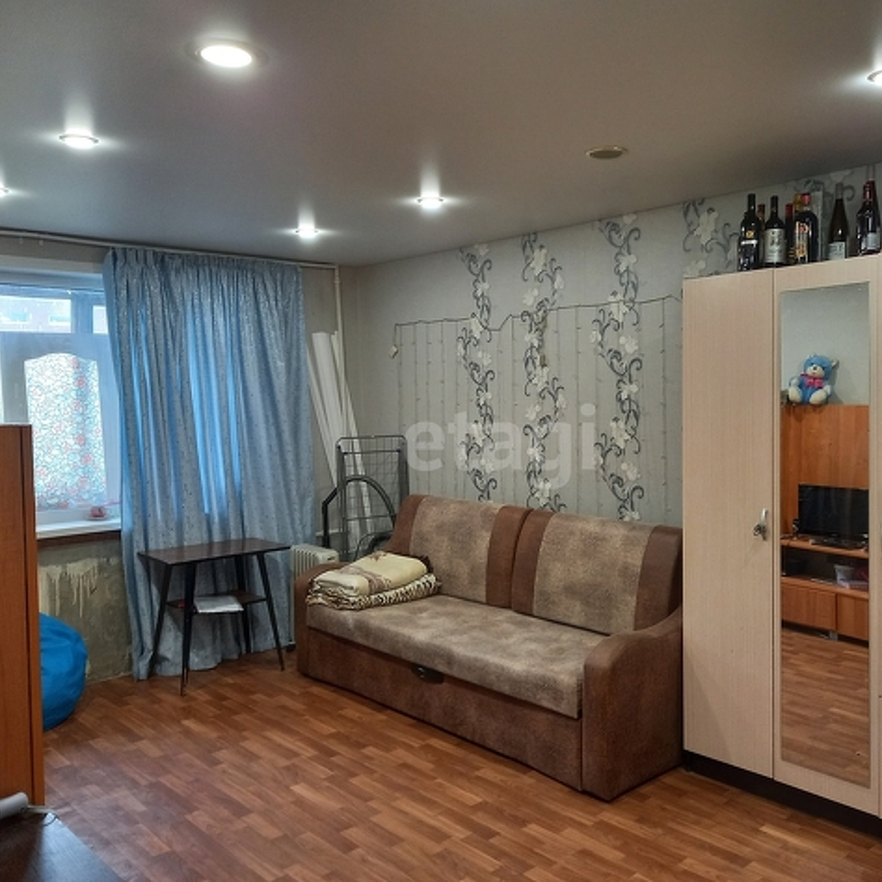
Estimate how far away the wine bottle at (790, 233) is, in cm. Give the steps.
Edge pixels: (789, 202), (789, 265)
True size ≈ 24.2 cm
Apparent size = 265 − 202 = 63 px
Focal length ≈ 860 px
Distance = focal length × true size ÷ apparent size = 860 × 24.2 ÷ 63 = 330.3 cm
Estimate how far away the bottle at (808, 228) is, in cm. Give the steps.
Edge pixels: (807, 192), (807, 263)
True size ≈ 26.2 cm
Apparent size = 263 − 192 = 71 px
Distance = focal length × true size ÷ apparent size = 860 × 26.2 ÷ 71 = 317.4 cm
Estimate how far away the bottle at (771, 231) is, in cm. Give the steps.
Edge pixels: (773, 195), (773, 267)
True size ≈ 27.3 cm
Apparent size = 267 − 195 = 72 px
Distance = focal length × true size ÷ apparent size = 860 × 27.3 ÷ 72 = 326.1 cm
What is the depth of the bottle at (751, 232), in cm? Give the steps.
Edge pixels: (752, 193), (747, 271)
True size ≈ 30.1 cm
Apparent size = √((752 − 747)² + (271 − 193)²) = 78 px
Distance = focal length × true size ÷ apparent size = 860 × 30.1 ÷ 78 = 331.9 cm
